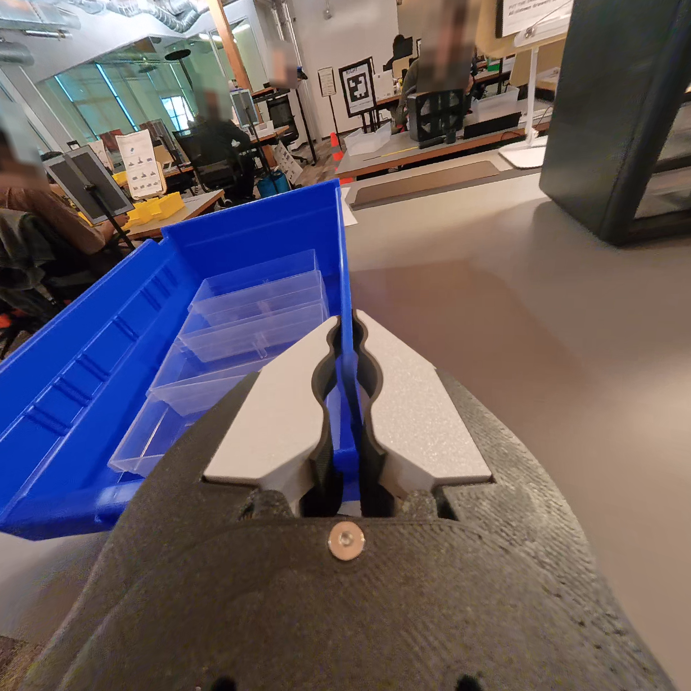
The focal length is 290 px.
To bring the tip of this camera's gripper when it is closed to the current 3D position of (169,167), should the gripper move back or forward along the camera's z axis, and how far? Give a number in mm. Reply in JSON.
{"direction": "forward", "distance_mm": 3968}

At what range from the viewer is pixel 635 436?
0.158 m

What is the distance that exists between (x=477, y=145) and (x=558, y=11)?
116.3 centimetres

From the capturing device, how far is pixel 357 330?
121mm

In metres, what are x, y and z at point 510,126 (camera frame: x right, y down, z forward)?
(0.818, -1.090, 1.440)

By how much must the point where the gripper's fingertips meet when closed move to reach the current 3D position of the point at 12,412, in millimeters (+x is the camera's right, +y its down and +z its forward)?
(-192, 55, 15)

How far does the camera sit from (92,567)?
6.95 inches

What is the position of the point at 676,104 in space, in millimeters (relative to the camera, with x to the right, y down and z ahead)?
(232, -168, 203)

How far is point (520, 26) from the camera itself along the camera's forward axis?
449 millimetres

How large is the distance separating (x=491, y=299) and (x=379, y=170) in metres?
1.621

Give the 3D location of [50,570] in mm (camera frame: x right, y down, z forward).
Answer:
(-185, 141, 181)

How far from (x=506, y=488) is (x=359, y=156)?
216.6 centimetres

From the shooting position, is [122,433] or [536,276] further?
[536,276]

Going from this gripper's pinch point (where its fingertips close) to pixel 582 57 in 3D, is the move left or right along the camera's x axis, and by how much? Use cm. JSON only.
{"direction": "right", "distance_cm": 22.0}

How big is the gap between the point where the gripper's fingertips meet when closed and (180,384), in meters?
0.148

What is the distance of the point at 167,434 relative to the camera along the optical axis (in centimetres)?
22.1

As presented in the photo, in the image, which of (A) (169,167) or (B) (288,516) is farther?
(A) (169,167)

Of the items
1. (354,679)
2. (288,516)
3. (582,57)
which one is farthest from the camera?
(582,57)

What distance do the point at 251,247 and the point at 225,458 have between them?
1.061 ft

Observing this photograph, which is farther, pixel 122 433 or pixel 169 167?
pixel 169 167

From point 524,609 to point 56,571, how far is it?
267 mm

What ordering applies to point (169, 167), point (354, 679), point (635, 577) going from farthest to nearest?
point (169, 167), point (635, 577), point (354, 679)

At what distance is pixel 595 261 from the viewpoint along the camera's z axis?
270 millimetres

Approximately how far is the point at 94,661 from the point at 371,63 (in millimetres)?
3068

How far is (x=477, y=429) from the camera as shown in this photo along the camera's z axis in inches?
2.94

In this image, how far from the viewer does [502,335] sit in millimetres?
232

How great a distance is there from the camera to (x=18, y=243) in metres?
1.383
